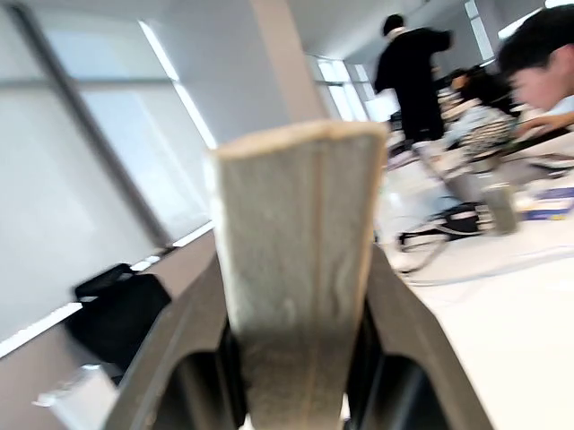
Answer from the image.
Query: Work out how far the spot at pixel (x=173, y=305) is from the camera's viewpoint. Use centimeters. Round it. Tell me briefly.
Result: It's about 6cm away.
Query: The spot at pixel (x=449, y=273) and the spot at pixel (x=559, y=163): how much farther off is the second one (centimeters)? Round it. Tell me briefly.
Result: 21cm.
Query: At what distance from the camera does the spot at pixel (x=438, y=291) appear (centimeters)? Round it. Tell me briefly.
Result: The depth is 52cm.
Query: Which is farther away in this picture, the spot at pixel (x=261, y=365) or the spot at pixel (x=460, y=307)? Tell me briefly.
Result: The spot at pixel (x=460, y=307) is further away.
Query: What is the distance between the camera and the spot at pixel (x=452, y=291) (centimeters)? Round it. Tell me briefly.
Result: I'd say 50cm.
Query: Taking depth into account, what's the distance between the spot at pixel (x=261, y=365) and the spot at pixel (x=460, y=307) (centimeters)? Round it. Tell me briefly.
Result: They're about 50cm apart.
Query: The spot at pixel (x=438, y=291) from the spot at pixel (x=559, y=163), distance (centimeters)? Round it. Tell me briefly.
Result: roughly 62cm
